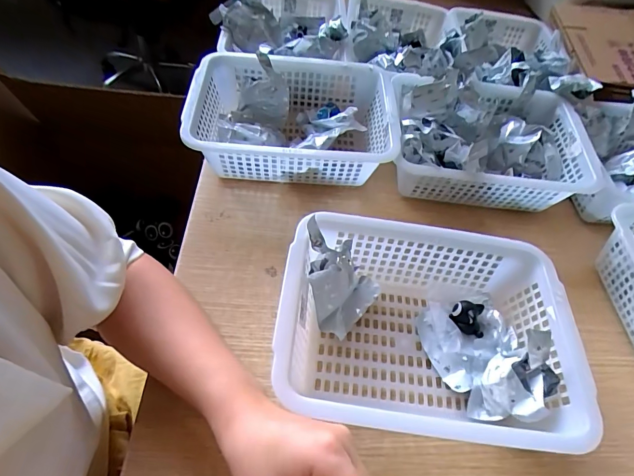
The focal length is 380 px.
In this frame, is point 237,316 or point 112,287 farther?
point 237,316

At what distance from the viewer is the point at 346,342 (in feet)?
1.30

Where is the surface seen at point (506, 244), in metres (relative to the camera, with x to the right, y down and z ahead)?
(0.196, 0.006, 0.389)

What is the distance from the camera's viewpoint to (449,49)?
0.58 meters

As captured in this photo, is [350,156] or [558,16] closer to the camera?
[350,156]

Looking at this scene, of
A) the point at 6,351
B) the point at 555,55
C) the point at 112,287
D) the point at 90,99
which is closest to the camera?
the point at 6,351

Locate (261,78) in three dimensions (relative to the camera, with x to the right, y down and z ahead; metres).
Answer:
(-0.083, -0.236, 0.560)

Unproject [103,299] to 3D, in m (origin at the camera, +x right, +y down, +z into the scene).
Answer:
(-0.175, 0.050, 0.310)

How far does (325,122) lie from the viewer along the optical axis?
1.792 ft

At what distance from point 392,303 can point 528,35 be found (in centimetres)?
66.8

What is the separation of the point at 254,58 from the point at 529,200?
432 mm

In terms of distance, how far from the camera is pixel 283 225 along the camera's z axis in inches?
19.29

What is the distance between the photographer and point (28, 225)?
0.819ft

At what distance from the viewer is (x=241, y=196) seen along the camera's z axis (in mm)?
521

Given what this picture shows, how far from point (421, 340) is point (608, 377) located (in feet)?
0.69

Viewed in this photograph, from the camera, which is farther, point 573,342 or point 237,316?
point 237,316

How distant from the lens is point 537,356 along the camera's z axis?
329 millimetres

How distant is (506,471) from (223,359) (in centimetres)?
27.9

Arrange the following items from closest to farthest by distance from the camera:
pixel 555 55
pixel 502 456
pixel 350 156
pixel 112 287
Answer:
pixel 112 287, pixel 502 456, pixel 350 156, pixel 555 55

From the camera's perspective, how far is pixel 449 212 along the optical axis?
540 mm

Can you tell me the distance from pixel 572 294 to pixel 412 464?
0.30 metres

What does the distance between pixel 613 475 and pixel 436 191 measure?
34.5 centimetres

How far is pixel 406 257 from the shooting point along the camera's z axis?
0.42 m
